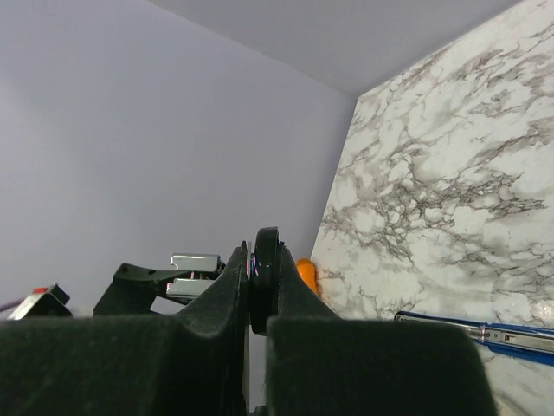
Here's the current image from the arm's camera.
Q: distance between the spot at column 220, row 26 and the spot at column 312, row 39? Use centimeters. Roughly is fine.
23 cm.
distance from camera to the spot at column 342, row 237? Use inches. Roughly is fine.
30 in.
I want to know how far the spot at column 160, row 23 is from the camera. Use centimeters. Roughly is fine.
80 cm.
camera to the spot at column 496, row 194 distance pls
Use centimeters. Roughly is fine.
44 cm.
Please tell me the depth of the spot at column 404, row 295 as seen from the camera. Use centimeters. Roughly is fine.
53 cm.
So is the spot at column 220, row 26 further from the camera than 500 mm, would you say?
Yes.
